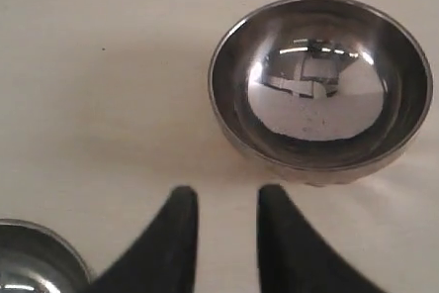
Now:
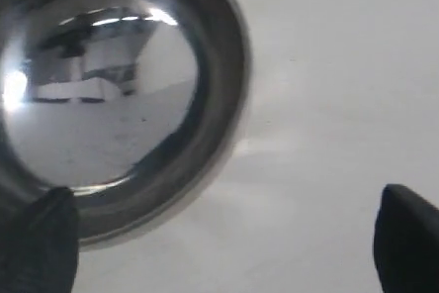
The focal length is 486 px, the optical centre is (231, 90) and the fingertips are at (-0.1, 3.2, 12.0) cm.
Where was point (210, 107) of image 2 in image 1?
[388, 125]
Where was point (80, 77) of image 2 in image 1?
[300, 78]
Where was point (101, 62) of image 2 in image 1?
[315, 72]
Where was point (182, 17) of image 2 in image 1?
[379, 62]
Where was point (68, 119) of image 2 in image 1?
[286, 102]
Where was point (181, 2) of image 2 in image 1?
[381, 49]
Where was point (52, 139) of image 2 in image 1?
[274, 111]
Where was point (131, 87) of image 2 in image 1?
[333, 91]
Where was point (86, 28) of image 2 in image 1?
[310, 49]
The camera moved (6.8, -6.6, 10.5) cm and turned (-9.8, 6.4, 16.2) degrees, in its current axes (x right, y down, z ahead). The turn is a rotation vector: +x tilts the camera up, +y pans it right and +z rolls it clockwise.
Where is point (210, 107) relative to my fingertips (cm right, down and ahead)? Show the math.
In image 1: (388, 125)
Lens distortion: small
Corrected for the turn = (388, 125) rotated by (9.8, -6.4, -16.2) degrees = (323, 6)
Shift in x = 323 - 210 = 113 px
Pixels from centre = 323 - 231 = 92 px
Depth = (focal length * move right - pixels from centre * move ahead) / shift = (486 * 6.8 - 92 * 10.5) / 113 = (3304.8 - 966) / 113 = 2338.8 / 113 = 20.7 cm
Right of the camera = (x - centre x) * depth / focal length = (210 - 231) * 20.7 / 486 = -0.9 cm
Down from the camera = (y - centre y) * depth / focal length = (107 - 90) * 20.7 / 486 = 0.7 cm
Offset = (right, down, depth) - fingertips = (-0.9, 0.7, 20.7) - (-0.1, 3.2, 12.0) = (-0.8, -2.5, 8.7) cm
Would the fingertips close on that exact spot? no
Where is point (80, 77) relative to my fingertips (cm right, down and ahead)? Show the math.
In image 1: (300, 78)
Lens distortion: small
Corrected for the turn = (300, 78) rotated by (9.8, -6.4, -16.2) degrees = (229, -16)
Shift in x = 229 - 80 = 149 px
Pixels from centre = 229 - 231 = -2 px
Depth = (focal length * move right - pixels from centre * move ahead) / shift = (486 * 6.8 - (-2) * 10.5) / 149 = (3304.8 - (-21)) / 149 = 3325.8 / 149 = 22.3 cm
Right of the camera = (x - centre x) * depth / focal length = (80 - 231) * 22.3 / 486 = -6.9 cm
Down from the camera = (y - centre y) * depth / focal length = (77 - 90) * 22.3 / 486 = -0.6 cm
Offset = (right, down, depth) - fingertips = (-6.9, -0.6, 22.3) - (-0.1, 3.2, 12.0) = (-6.8, -3.8, 10.3) cm
Would the fingertips close on that exact spot? no
